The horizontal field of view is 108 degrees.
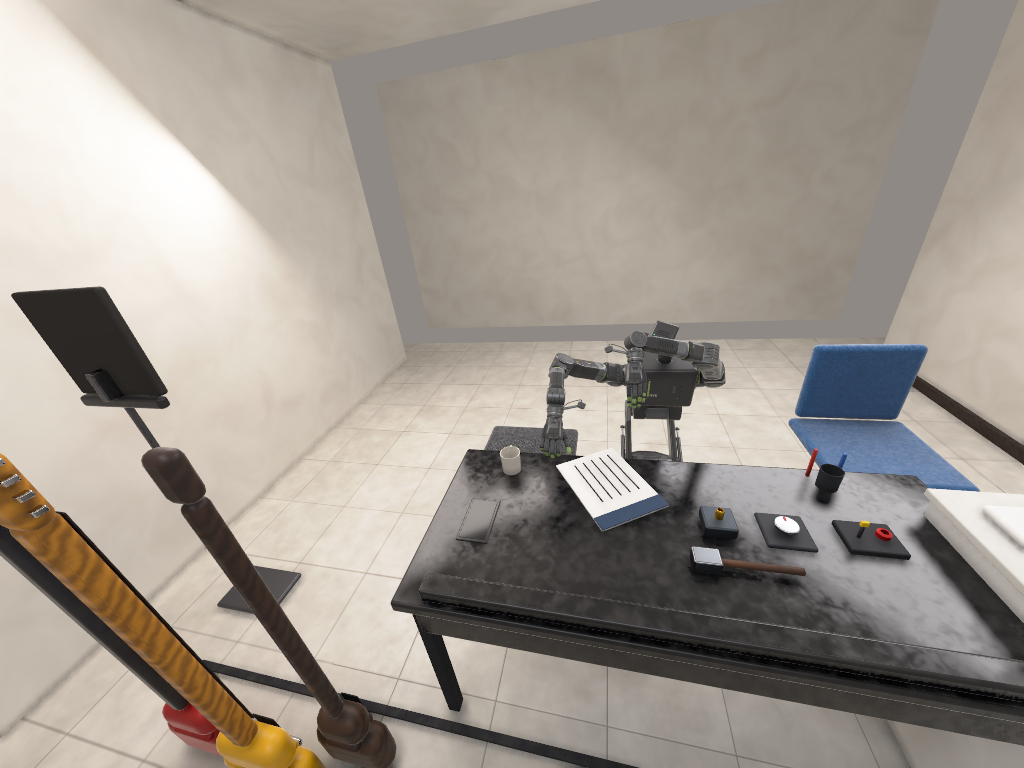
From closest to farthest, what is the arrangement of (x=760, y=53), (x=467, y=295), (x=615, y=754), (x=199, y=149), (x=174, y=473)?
1. (x=174, y=473)
2. (x=615, y=754)
3. (x=199, y=149)
4. (x=760, y=53)
5. (x=467, y=295)

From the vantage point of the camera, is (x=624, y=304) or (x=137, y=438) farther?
(x=624, y=304)

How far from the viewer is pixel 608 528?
1.309m

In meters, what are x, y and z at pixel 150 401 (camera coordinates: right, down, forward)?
(-1.388, 0.067, 1.436)

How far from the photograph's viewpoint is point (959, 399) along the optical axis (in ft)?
9.261

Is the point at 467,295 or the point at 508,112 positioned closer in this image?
the point at 508,112

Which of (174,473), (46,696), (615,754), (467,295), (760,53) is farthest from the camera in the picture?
(467,295)

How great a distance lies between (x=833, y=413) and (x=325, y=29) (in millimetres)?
4343

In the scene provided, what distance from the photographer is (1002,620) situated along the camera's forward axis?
0.949m

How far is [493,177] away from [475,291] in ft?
4.889

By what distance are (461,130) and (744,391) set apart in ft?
14.095

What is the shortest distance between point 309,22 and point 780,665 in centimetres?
430.2

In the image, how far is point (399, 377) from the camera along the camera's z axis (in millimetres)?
4444

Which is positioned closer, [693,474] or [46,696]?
[693,474]

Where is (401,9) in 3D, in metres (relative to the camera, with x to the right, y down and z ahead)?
(-0.787, -2.669, 2.667)

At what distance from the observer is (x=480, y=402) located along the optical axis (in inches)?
146.85

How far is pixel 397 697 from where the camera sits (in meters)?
1.603

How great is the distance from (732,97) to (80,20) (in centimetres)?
495.9

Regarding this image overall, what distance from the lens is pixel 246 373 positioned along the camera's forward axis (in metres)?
2.712

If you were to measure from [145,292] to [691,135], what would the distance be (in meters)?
4.972

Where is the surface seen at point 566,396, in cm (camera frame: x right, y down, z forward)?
(53.3, 12.2, 366.0)

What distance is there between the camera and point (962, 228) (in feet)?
9.250

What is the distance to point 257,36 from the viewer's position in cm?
275.8
